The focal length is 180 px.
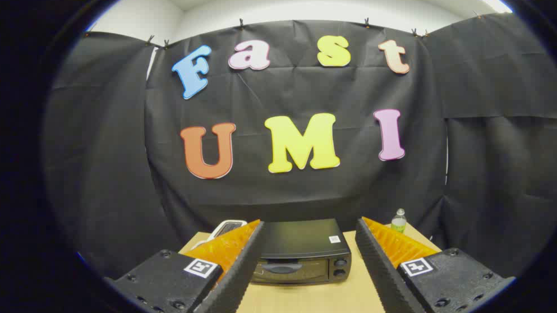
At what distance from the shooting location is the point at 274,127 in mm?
867

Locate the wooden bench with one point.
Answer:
(312,312)

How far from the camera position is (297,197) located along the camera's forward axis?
2.711 feet

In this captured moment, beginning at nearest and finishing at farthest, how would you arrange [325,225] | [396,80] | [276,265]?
[276,265]
[325,225]
[396,80]

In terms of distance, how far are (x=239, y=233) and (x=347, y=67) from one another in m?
1.017

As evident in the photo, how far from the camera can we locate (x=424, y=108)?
0.772 m

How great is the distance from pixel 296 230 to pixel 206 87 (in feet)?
2.953

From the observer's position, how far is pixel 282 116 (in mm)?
867

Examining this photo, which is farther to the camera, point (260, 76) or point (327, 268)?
point (260, 76)

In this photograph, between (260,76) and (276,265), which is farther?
(260,76)

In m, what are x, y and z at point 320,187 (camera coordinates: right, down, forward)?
(0.191, 0.163, 0.823)

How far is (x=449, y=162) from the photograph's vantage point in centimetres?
73.1

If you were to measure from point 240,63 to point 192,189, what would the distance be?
794 millimetres

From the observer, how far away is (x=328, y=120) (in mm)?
854

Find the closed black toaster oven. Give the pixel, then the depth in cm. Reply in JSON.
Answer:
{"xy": [302, 253], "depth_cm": 41.5}

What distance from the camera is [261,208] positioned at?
838 millimetres

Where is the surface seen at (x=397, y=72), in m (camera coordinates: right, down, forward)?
(0.662, -0.573, 0.790)

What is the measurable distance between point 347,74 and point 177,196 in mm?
1181

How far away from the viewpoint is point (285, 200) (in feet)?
2.720
